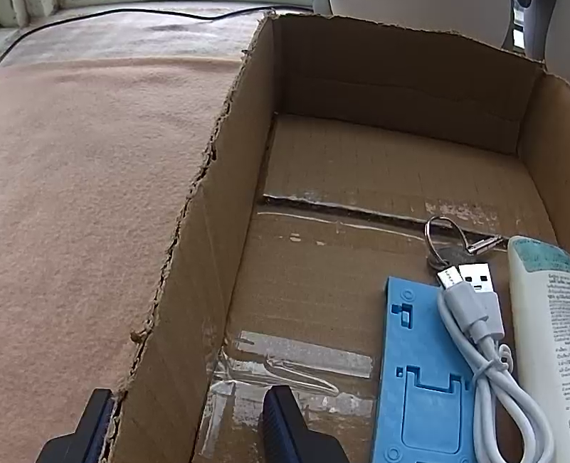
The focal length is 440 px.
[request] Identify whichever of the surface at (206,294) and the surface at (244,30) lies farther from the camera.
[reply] Ranking the surface at (206,294) and the surface at (244,30) by depth, the farther comes out as the surface at (244,30).
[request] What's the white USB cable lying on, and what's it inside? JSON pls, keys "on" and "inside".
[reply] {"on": "blue plastic piece", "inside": "cardboard box"}
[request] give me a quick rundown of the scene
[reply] An open cardboard box with rough-cut edges sits beside a pinkish-beige fabric surface. On its right side are a key on a ring, a bundled white USB cable, a flat blue plastic piece and a white tube with printed text. Two dark gripper fingers show at the bottom, one on either side of the box's left wall.
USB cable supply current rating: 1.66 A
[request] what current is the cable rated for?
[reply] The cable is rated for 1.66 A.
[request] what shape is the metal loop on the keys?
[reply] It's a round ring.
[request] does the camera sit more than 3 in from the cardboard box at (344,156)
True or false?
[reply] true
